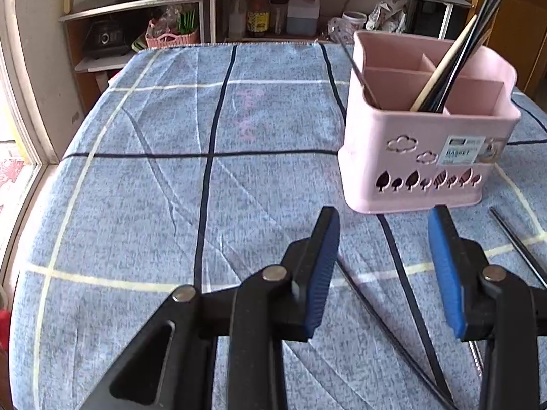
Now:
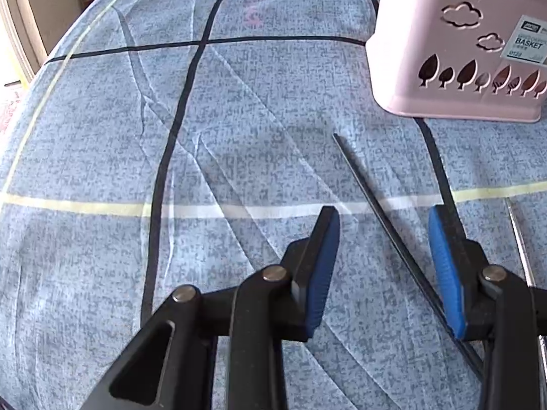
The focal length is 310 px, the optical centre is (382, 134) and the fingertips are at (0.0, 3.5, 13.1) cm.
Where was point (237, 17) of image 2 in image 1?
[234, 133]
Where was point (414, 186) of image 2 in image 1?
[376, 265]
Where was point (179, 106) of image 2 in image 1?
[201, 211]
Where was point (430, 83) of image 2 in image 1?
[385, 189]
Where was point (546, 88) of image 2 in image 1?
[481, 178]
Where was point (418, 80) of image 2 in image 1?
[376, 188]
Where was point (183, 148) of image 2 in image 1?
[211, 245]
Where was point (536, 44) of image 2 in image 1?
[464, 152]
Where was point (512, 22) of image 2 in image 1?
[441, 141]
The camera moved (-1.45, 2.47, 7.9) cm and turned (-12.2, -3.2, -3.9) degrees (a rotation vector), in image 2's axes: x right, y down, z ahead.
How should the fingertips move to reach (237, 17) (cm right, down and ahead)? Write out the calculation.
In image 1: (234, 133)
Lens distortion: too large to triangulate
Estimated depth ≈ 25.1 cm
Right of the camera ≈ -13.5 cm
Down from the camera ≈ -10.9 cm
Offset = (right, down, depth) − fingertips = (-13.5, -10.9, 25.1) − (0.0, 3.5, 13.1) = (-13.5, -14.4, 12.0) cm
Between the fingers? no
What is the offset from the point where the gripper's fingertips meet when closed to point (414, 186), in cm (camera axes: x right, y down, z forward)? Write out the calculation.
In image 1: (376, 265)
Lens distortion: small
With the camera's turn undone = (376, 265) rotated by (12.2, 3.2, 3.9) degrees = (387, 193)
Parallax in x = 387 − 414 = -27 px
Pixels from centre = 387 − 382 = 5 px
Depth = (focal length × move right − pixels from centre × move ahead) / parallax = (310 × (-1.45) − 5 × 7.9) / (-27) = (-449.5 − 39.5) / (-27) = -489 / (-27) = 18.1 cm
Right of the camera = (x − centre x) × depth / focal length = (414 − 382) × 18.1 / 310 = 1.9 cm
Down from the camera = (y − centre y) × depth / focal length = (186 − 134) × 18.1 / 310 = 3.0 cm
Offset = (right, down, depth) − fingertips = (1.9, 3.0, 18.1) − (0.0, 3.5, 13.1) = (1.9, -0.5, 5.0) cm
Between the fingers? no
